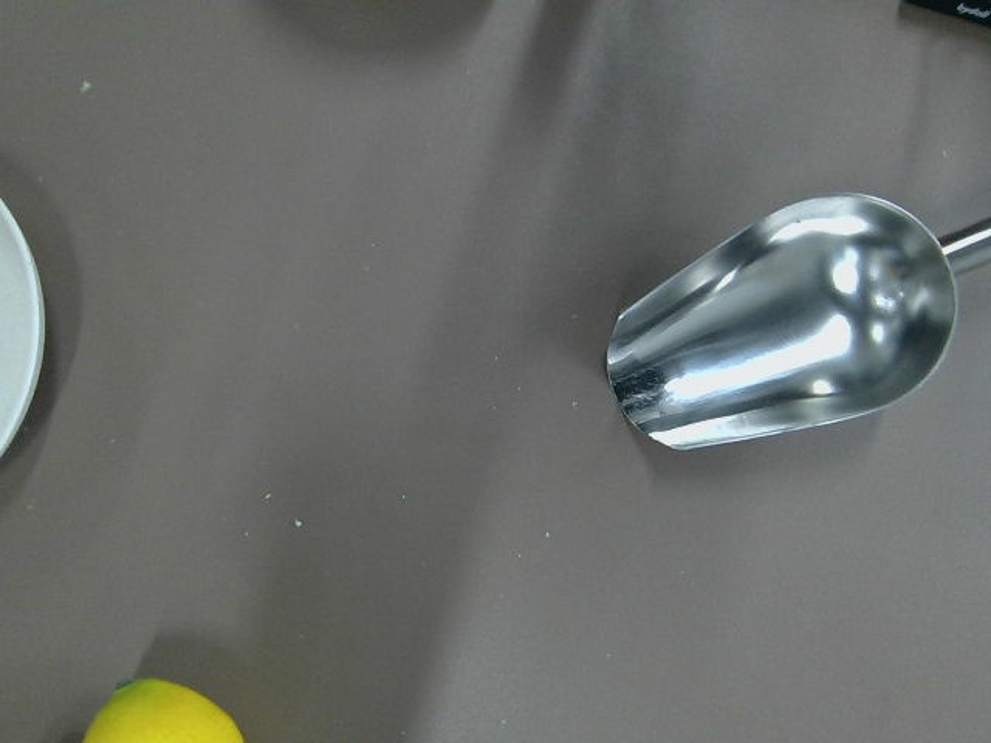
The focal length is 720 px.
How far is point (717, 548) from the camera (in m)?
0.336
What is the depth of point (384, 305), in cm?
35.0
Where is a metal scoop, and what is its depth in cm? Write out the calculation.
Position in the image: (816, 316)
Edge pixels: (607, 353), (954, 284)
Size in the image = √((954 − 607)² + (353 − 284)²) = 354 px
True size ≈ 14.8 cm
Depth = focal length × true size / size in the image = 720 × 14.8 / 354 = 30.1 cm
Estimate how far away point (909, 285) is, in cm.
31.0
